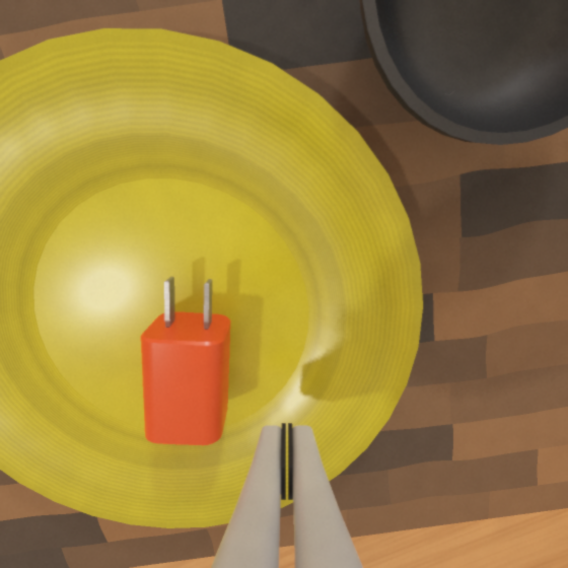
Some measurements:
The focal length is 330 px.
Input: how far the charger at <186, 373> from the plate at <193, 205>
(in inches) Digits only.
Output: 2.2
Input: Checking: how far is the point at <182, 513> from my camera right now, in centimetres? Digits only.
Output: 14.0
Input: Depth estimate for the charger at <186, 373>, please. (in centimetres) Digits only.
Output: 10.4
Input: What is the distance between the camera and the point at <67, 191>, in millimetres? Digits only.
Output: 111
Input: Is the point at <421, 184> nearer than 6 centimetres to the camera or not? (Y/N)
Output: N.
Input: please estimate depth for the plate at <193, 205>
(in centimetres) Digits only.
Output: 11.5
